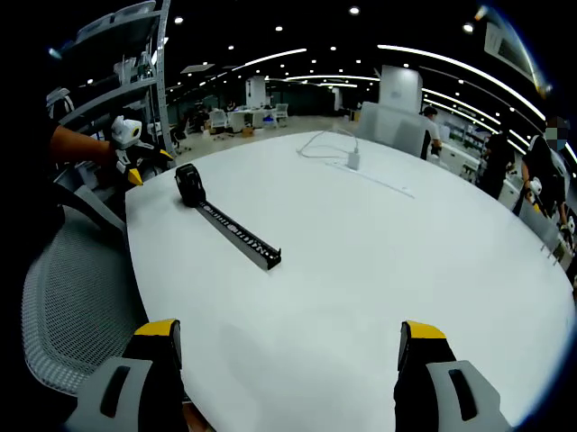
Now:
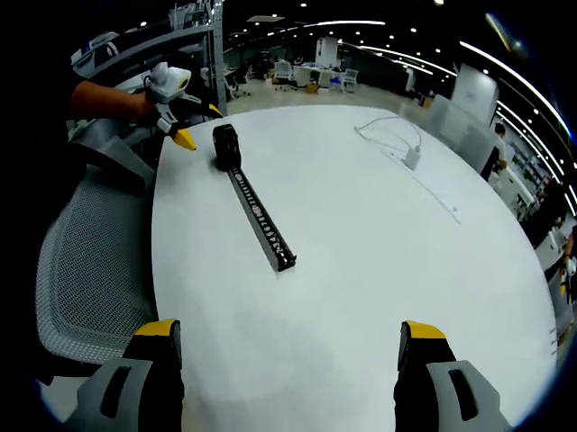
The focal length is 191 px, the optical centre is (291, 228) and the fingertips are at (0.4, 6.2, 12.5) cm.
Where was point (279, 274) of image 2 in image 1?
[270, 272]
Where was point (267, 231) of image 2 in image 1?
[247, 241]
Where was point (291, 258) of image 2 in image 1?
[276, 254]
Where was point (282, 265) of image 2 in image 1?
[271, 263]
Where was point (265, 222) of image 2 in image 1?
[243, 234]
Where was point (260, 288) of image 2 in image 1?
[252, 286]
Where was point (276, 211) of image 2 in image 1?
[249, 226]
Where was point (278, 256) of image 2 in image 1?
[264, 256]
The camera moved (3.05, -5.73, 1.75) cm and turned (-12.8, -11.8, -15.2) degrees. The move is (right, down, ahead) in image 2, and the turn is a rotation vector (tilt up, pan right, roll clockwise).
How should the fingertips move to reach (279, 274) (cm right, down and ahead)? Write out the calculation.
Match in image 1: (270, 272)
Lens distortion: small
Corrected for the turn = (270, 272) rotated by (12.8, 11.8, 15.2) degrees = (304, 227)
Disparity in y = 227 - 274 = -47 px
Pixels from centre = 227 - 228 = -1 px
Depth = (focal length × move down - pixels from centre × move ahead) / disparity = (191 × (-5.73) - (-1) × 1.75) / (-47) = (-1094.43 - (-1.75)) / (-47) = -1092.68 / (-47) = 23.2 cm
Right of the camera = (x - centre x) × depth / focal length = (279 - 291) × 23.2 / 191 = -1.5 cm
Down from the camera = (y - centre y) × depth / focal length = (274 - 228) × 23.2 / 191 = 5.6 cm
From the fingertips = (right, down, depth) - fingertips = (-1.5, 5.6, 23.2) - (0.4, 6.2, 12.5) = (-1.9, -0.6, 10.7) cm
If I closed now, would that point be between the fingertips? no
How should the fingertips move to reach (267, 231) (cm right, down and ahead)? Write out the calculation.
Match in image 1: (247, 241)
Lens distortion: small
Corrected for the turn = (247, 241) rotated by (12.8, 11.8, 15.2) degrees = (290, 192)
Disparity in y = 192 - 231 = -39 px
Pixels from centre = 192 - 228 = -36 px
Depth = (focal length × move down - pixels from centre × move ahead) / disparity = (191 × (-5.73) - (-36) × 1.75) / (-39) = (-1094.43 - (-63)) / (-39) = -1031.43 / (-39) = 26.4 cm
Right of the camera = (x - centre x) × depth / focal length = (267 - 291) × 26.4 / 191 = -3.3 cm
Down from the camera = (y - centre y) × depth / focal length = (231 - 228) × 26.4 / 191 = 0.4 cm
From the fingertips = (right, down, depth) - fingertips = (-3.3, 0.4, 26.4) - (0.4, 6.2, 12.5) = (-3.7, -5.8, 13.9) cm
If I closed now, would that point be between the fingertips? no
